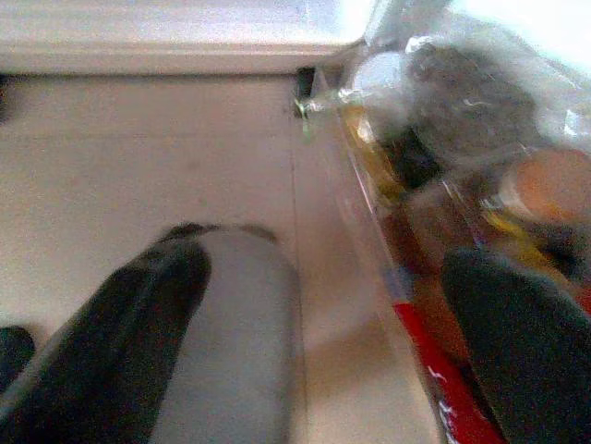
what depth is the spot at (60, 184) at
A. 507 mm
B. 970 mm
A
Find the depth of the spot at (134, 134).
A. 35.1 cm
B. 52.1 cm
B
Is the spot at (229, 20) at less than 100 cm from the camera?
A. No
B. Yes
B
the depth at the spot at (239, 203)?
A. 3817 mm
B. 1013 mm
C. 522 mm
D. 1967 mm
C
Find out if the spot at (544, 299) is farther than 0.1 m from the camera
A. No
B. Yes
A
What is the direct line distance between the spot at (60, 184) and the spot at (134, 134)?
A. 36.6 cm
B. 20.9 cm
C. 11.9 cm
C
